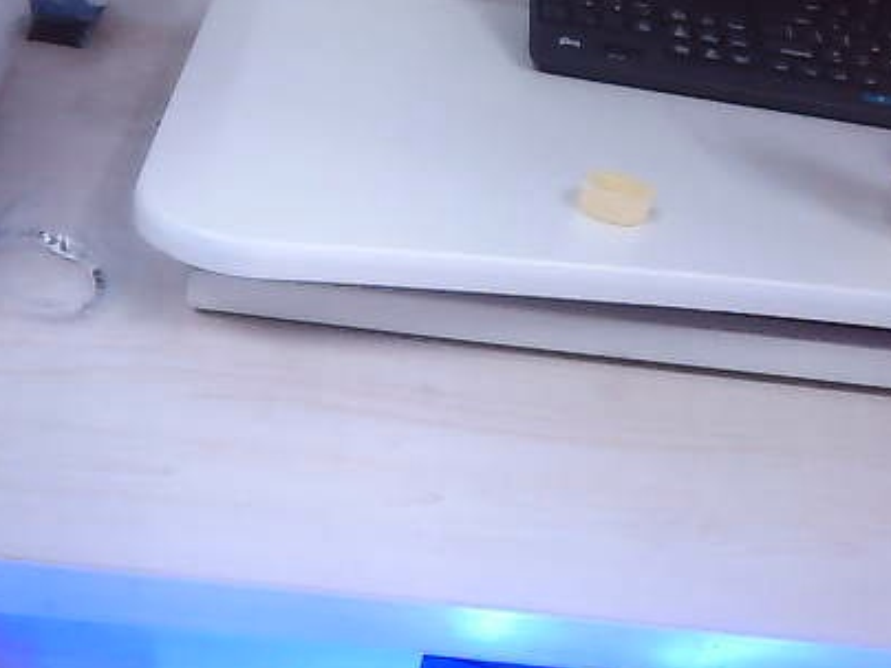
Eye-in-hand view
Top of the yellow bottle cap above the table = 7.0 cm
